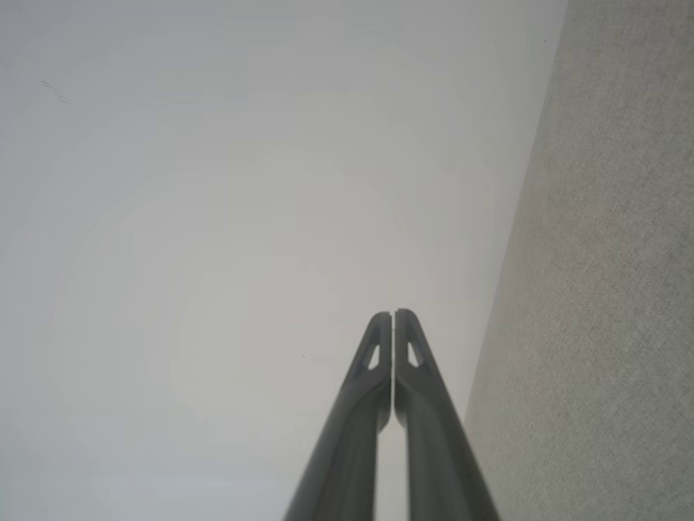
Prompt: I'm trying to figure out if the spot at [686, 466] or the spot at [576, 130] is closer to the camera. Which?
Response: the spot at [686, 466]

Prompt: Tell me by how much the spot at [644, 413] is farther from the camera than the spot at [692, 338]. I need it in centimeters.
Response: 2.9 centimeters

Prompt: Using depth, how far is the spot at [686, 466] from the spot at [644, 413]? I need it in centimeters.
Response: 3.1 centimeters

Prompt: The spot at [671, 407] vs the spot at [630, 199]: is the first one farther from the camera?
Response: no

